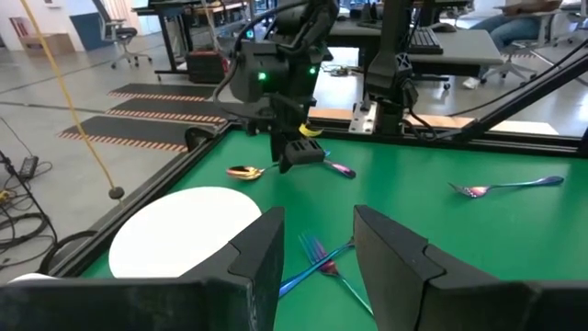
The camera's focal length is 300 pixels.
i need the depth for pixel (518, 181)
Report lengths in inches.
Pixel (518, 181) sits about 20 in away.
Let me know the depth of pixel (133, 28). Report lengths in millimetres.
Maybe 5109 mm.
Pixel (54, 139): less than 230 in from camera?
yes
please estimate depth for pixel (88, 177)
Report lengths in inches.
It's 89 in away.
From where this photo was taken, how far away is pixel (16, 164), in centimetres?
About 249 cm from the camera.
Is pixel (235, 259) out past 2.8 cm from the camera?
yes
